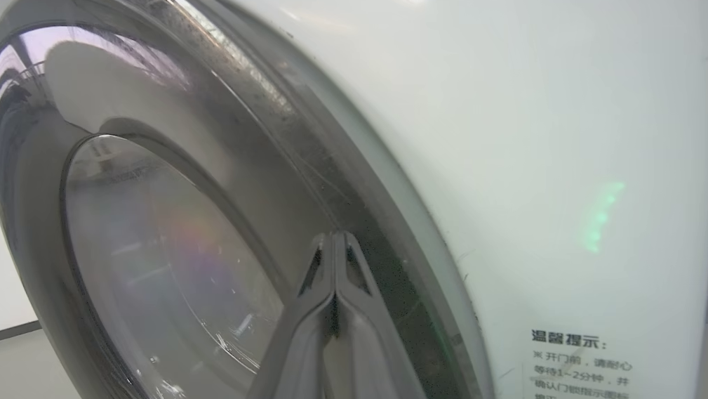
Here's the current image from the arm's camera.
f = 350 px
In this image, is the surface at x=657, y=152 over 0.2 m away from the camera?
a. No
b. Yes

a.

